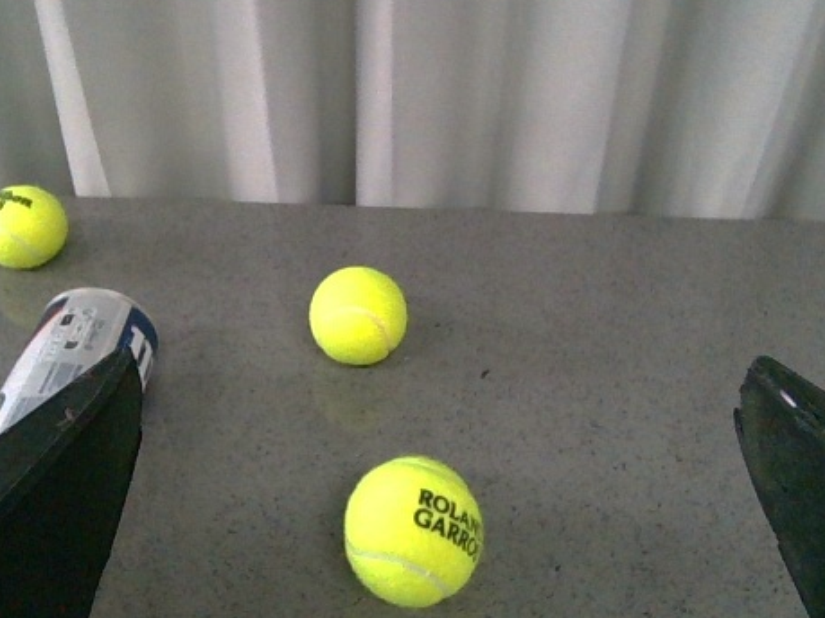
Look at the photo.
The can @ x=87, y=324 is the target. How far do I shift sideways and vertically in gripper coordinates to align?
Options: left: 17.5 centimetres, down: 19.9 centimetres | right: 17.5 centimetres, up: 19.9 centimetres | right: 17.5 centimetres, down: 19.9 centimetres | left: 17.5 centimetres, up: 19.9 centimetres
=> left: 17.5 centimetres, down: 19.9 centimetres
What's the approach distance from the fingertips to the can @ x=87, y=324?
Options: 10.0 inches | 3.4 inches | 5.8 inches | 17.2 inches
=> 10.0 inches
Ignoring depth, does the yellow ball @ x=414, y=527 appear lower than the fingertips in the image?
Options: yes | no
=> yes
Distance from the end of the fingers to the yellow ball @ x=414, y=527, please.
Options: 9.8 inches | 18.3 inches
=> 9.8 inches
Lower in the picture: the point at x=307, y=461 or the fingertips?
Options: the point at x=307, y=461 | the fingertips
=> the point at x=307, y=461
